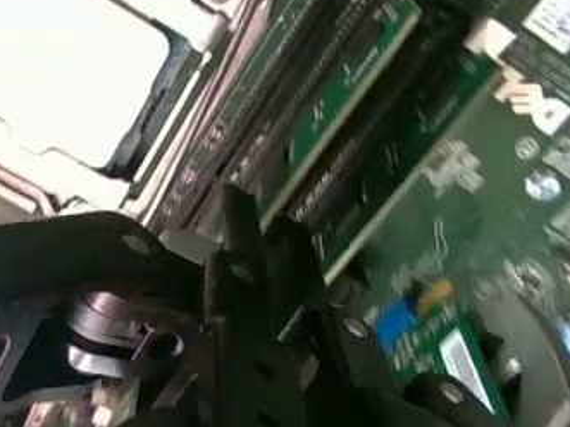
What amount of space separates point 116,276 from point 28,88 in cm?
8.0

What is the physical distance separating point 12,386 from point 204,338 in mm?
30

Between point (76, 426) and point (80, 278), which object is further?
point (76, 426)

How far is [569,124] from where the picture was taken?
0.589 feet

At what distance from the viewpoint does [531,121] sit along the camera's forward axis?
179 millimetres

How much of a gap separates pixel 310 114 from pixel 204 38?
0.031 m

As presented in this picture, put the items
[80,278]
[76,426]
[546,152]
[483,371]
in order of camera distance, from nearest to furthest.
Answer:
[80,278] < [483,371] < [546,152] < [76,426]

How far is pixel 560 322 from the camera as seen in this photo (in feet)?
0.677

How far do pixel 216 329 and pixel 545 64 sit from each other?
0.113m

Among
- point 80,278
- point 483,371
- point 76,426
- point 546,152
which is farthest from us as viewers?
point 76,426

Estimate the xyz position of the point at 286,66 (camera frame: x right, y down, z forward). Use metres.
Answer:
(0.000, -0.035, 0.168)

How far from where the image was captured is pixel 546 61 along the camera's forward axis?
172 mm

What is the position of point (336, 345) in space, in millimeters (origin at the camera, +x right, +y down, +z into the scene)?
(9, 24, 122)

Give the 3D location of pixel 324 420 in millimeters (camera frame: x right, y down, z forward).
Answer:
(6, 33, 109)

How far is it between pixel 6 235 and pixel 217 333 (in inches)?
1.38

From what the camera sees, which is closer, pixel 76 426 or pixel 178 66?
pixel 178 66

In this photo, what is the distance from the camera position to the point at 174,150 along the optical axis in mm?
176

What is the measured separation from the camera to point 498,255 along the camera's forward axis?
196 millimetres

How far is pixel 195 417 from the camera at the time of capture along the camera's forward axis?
8.8 cm

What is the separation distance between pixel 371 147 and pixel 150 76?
0.057m

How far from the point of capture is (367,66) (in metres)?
0.157

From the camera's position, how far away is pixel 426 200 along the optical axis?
188 millimetres
